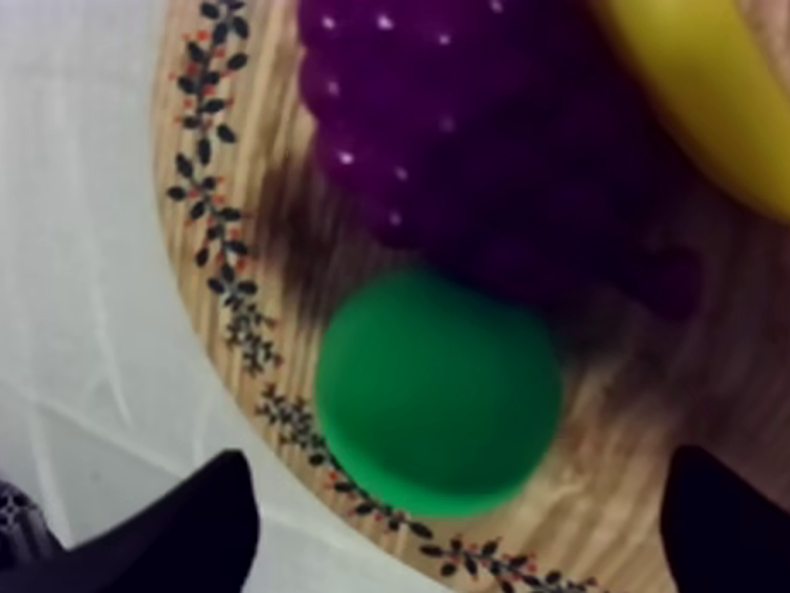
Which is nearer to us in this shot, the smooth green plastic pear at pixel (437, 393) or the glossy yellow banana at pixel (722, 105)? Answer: the glossy yellow banana
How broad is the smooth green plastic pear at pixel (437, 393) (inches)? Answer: around 2.4 in
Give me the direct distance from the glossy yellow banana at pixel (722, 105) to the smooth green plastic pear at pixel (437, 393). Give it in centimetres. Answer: around 8.8 cm
